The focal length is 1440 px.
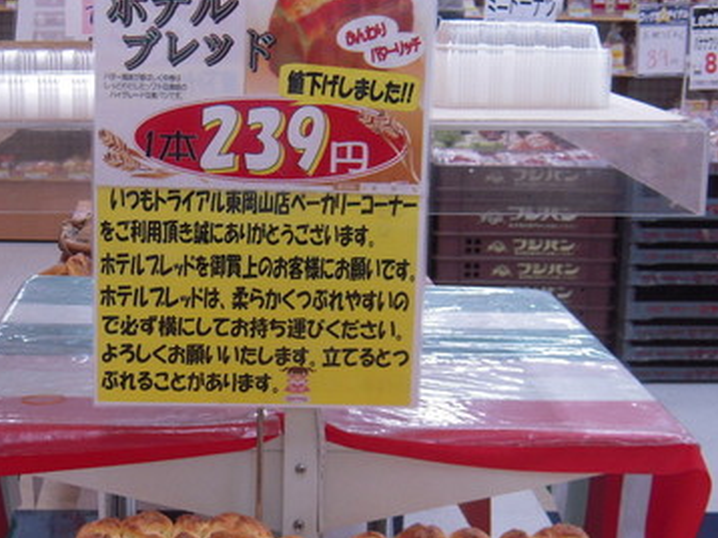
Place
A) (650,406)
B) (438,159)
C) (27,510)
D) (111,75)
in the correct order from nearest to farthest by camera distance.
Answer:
(111,75), (650,406), (27,510), (438,159)

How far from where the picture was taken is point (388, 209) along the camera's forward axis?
6.14 feet

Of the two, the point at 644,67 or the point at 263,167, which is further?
the point at 644,67

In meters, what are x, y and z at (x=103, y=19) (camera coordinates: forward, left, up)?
(1.83, 0.32, 0.32)

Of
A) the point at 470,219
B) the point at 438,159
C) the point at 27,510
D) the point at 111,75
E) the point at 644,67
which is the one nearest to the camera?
the point at 111,75

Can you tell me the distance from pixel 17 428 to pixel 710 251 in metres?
4.34

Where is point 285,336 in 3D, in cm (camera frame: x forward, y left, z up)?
(190, 10, -9)

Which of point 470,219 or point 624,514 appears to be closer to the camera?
point 624,514

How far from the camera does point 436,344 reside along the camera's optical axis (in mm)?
2647

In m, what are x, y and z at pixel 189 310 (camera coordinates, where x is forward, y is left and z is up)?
(1.89, 0.22, -0.05)

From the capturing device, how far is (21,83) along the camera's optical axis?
2.16m

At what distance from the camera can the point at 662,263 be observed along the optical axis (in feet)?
19.7

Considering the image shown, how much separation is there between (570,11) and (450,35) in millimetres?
6326

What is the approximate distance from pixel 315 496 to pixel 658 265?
415 cm

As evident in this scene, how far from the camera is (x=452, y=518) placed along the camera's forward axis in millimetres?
4444

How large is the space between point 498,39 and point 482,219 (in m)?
3.58

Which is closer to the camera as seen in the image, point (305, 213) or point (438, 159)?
point (305, 213)

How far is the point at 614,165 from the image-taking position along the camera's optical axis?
2169mm

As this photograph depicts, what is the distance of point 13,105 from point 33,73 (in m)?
0.07

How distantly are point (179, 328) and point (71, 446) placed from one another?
14.0 inches

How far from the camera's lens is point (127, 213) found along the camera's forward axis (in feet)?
6.09

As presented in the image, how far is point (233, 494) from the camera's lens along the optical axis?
2.19 meters

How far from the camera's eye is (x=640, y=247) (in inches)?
236
